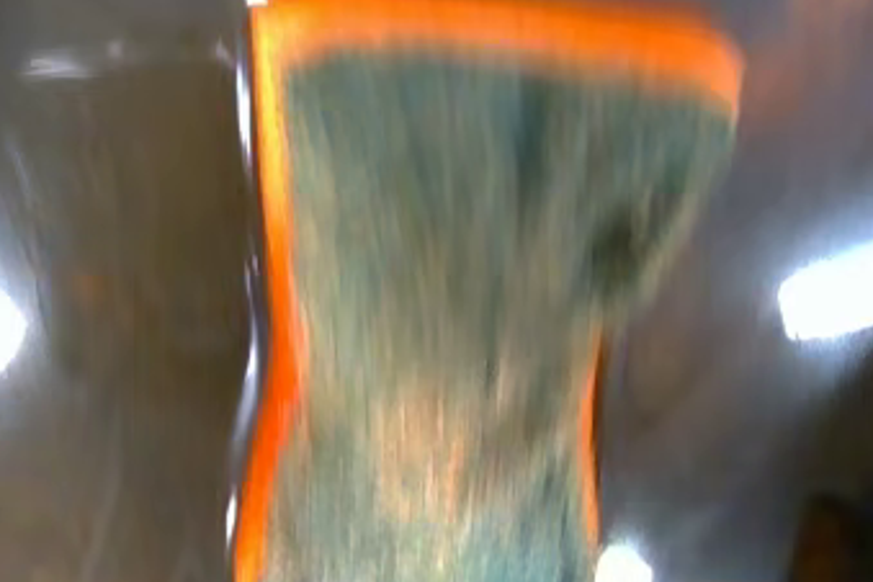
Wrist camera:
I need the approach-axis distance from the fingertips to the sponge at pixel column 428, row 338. 1.6 cm.
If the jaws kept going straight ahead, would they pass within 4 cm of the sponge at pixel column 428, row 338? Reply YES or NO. YES.
